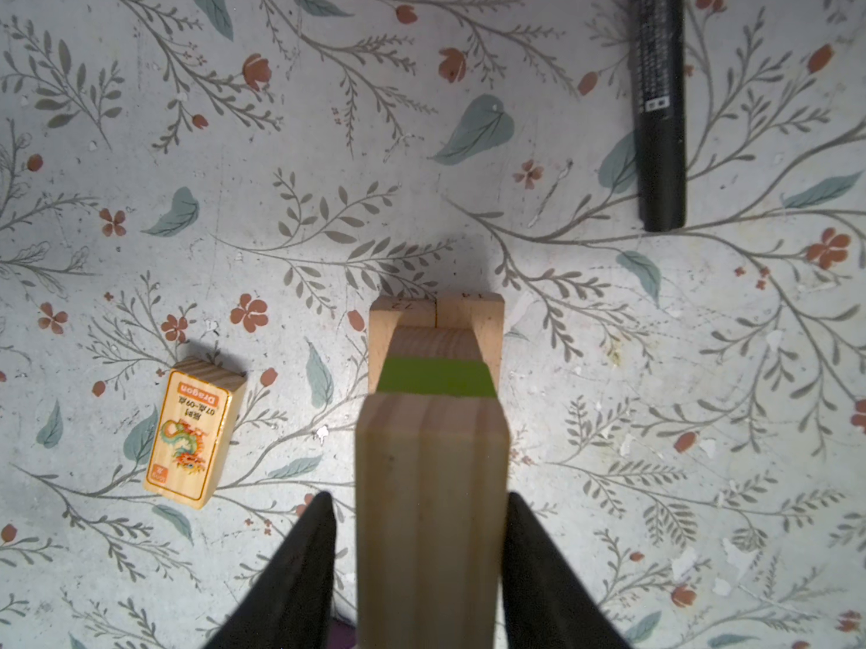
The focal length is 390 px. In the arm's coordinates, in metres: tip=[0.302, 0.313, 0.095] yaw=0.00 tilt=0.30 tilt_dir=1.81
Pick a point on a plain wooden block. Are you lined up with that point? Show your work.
Plain wooden block: pixel (433, 442)
Where the gripper would land: (414, 513)
Offset right in the image ~ 0.005 m
Offset up in the image ~ 0.028 m
Image right, in the arm's axes = (cos(yaw), sin(yaw)) = (cos(0.00), sin(0.00)) = (1.000, 0.000)
Image up, in the arm's axes = (-sin(yaw), cos(yaw)) = (0.000, 1.000)
Move = offset right * image right + offset up * image up = 0.005 * (1.000, 0.000) + 0.028 * (0.000, 1.000) = (0.005, 0.028) m
Goal = tip + move = (0.302, 0.313) + (0.005, 0.028) = (0.307, 0.341) m
Distance to move = sqrt(0.005**2 + 0.028**2) = 0.028 m
Lined up (within 0.02 m)? 0.028 >= 0.02, so no
